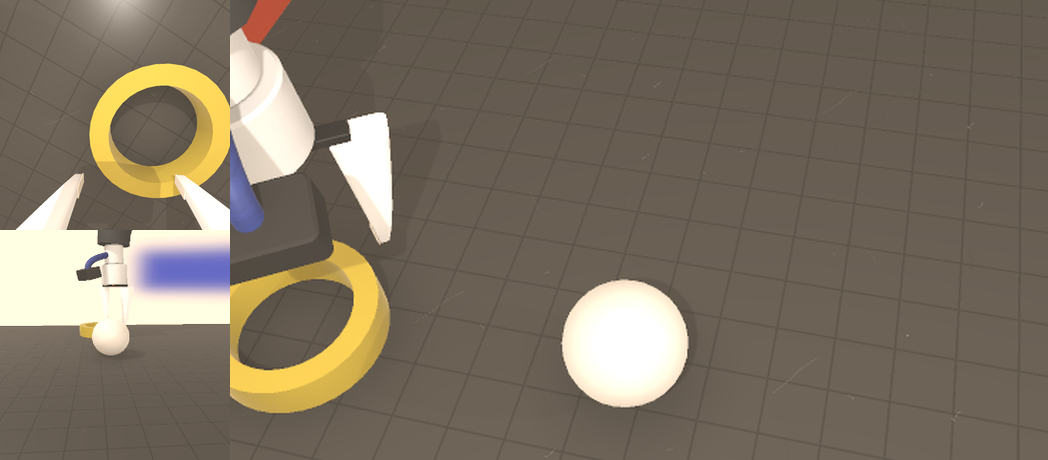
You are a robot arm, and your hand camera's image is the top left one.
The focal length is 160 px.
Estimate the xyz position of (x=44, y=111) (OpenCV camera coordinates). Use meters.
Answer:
(-0.061, -0.003, 0.138)

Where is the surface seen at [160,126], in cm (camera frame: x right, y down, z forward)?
(4.0, 1.0, 13.8)

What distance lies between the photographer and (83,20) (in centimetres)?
12.0

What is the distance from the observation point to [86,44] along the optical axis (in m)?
0.12

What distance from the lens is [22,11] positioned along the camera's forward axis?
0.12m

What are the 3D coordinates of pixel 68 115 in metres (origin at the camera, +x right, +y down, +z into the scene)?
(-0.041, 0.001, 0.138)

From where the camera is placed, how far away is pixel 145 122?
5.41 inches

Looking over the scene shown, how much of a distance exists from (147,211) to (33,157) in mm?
125

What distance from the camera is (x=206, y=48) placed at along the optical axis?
12.2 cm

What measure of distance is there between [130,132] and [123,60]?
2.41 inches

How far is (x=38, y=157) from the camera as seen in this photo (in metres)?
0.15

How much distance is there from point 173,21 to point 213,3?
30 millimetres

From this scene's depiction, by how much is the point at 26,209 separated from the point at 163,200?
0.457 ft

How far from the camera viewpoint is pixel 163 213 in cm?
16.0

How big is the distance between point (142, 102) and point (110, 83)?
31 millimetres

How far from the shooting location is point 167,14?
117mm

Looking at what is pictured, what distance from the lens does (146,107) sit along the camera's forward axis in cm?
13.4
